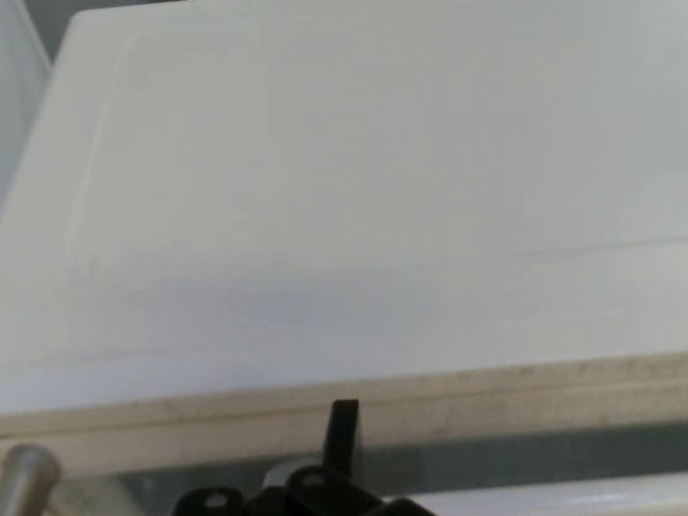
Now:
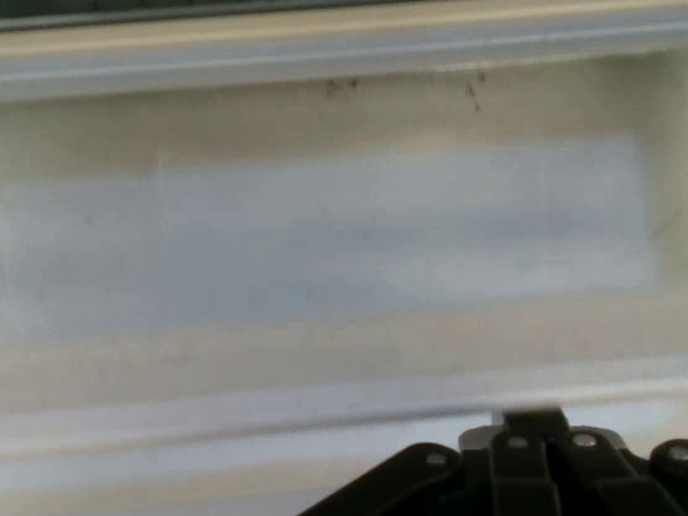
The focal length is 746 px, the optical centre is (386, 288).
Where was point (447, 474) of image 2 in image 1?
moved
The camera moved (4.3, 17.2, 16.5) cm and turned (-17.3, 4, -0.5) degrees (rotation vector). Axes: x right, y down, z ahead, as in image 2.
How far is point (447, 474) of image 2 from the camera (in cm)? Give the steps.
Match in image 1: it moved, so can't triangulate
Depth by eye: about 12.5 cm
